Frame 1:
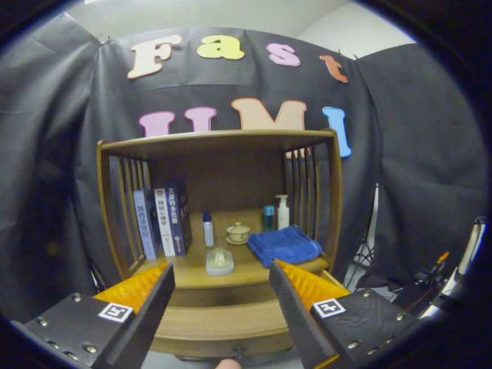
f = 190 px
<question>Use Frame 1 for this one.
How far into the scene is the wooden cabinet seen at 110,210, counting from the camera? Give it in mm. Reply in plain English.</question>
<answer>Close to 360 mm.</answer>
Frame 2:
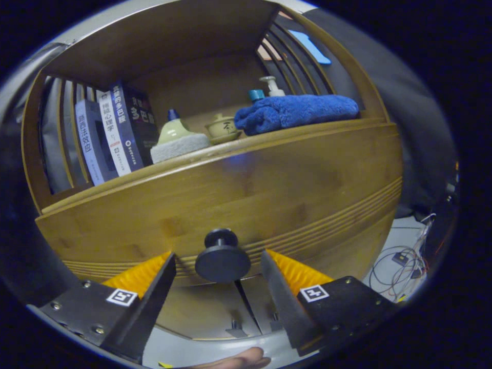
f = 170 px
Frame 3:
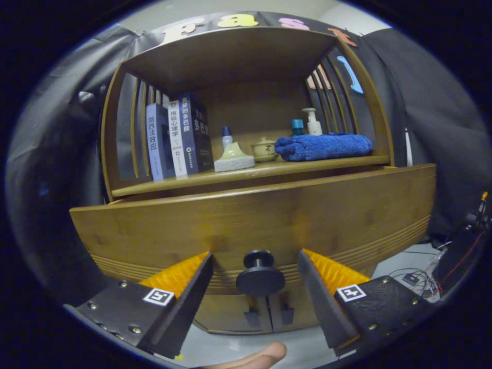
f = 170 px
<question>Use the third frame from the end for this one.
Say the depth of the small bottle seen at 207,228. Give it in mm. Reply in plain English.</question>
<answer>655 mm, roughly.</answer>
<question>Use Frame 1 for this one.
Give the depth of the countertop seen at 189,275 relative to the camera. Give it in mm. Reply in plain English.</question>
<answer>Around 439 mm.</answer>
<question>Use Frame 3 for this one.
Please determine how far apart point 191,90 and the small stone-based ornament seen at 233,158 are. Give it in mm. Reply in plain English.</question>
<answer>Close to 515 mm.</answer>
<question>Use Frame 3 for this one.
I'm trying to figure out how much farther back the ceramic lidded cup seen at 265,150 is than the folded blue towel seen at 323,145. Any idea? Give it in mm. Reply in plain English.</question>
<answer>It's 210 mm farther away.</answer>
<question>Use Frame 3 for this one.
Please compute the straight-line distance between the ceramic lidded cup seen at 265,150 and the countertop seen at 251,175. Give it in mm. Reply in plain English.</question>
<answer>Straight line: 263 mm.</answer>
